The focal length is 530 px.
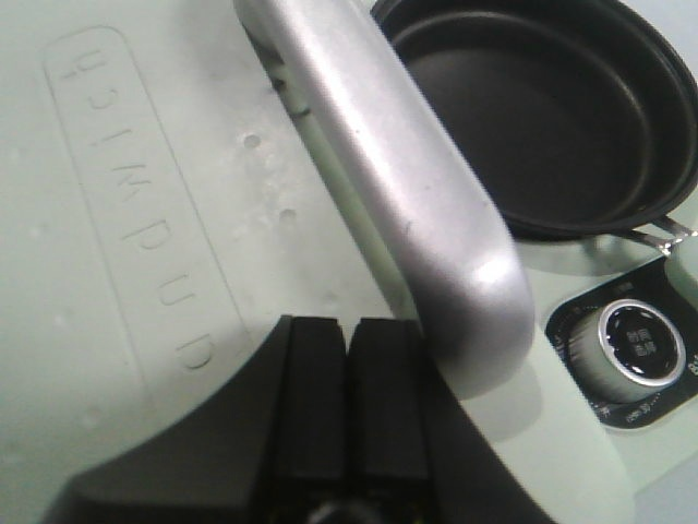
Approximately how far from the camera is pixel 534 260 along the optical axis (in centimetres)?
21.8

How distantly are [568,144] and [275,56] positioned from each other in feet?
0.53

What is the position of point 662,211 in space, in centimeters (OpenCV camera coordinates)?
(12.9, -1.1, 22.2)

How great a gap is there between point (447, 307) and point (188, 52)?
0.394 ft

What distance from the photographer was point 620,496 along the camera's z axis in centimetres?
11.7

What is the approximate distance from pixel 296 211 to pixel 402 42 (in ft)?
0.52

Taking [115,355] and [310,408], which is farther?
[115,355]

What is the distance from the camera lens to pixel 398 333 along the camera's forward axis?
0.11 metres

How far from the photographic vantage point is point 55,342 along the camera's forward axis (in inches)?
5.27

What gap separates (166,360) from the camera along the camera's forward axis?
13.1cm

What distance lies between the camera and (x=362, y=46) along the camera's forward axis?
0.12 metres

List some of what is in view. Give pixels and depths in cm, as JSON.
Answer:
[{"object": "silver handle", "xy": [404, 186], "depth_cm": 10.6}]

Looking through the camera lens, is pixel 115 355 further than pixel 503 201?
No

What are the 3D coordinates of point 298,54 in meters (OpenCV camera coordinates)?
(-0.012, -0.042, 0.123)

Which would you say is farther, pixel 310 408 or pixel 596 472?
pixel 596 472

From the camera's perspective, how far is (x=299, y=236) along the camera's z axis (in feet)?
0.47

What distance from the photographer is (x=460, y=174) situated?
0.11 meters

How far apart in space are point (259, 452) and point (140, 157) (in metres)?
0.11
